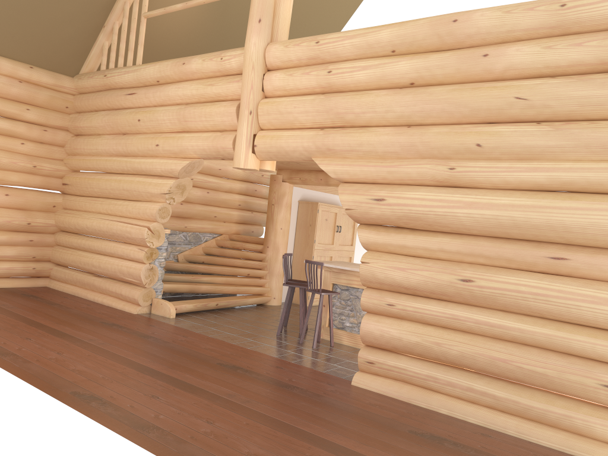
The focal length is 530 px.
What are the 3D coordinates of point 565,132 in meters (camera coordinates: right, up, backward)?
(2.58, 0.94, -5.19)

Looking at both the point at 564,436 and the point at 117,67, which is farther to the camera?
the point at 117,67

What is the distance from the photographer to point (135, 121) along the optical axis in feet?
31.3

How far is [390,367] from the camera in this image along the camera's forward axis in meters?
6.17

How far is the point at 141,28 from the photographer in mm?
9925

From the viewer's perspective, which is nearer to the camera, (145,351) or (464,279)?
(464,279)

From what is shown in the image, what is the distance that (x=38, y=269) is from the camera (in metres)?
10.8

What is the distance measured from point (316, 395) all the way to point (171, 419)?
5.66ft

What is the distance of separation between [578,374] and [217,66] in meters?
6.55

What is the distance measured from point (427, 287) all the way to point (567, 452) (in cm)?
205

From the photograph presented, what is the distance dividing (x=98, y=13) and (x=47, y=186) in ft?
11.9

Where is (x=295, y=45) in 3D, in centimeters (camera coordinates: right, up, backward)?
(-11, 256, -739)

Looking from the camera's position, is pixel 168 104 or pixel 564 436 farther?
pixel 168 104

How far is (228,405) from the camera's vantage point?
17.1 feet

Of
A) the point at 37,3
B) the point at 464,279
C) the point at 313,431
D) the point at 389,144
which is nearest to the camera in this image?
the point at 313,431

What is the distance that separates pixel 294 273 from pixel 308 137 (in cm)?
577

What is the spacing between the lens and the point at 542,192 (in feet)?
17.7

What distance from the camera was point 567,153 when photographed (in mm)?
5204

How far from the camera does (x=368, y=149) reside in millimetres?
6571

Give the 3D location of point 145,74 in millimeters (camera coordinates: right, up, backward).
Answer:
(-2854, 2769, -9498)

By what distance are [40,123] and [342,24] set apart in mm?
8106

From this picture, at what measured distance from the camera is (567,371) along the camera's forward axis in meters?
5.02

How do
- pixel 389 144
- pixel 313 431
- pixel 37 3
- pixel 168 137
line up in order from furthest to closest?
pixel 37 3 → pixel 168 137 → pixel 389 144 → pixel 313 431
